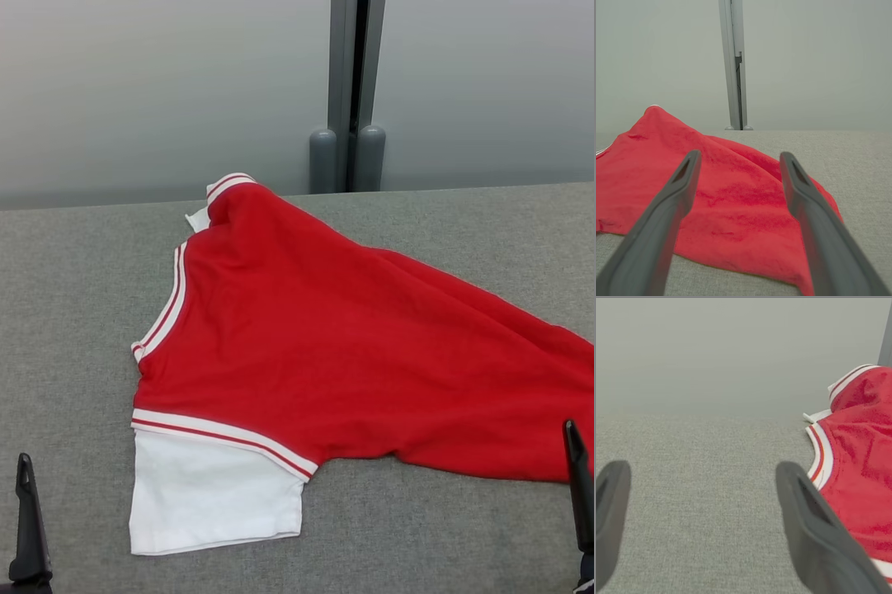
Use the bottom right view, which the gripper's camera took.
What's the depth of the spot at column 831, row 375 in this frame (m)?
0.723 m.
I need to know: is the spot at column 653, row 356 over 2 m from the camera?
No.
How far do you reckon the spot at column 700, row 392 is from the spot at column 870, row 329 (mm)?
327 mm.
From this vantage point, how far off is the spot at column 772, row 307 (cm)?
66.6 cm.
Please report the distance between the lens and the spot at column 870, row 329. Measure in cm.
68.6 cm.
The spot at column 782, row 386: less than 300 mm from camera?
No.
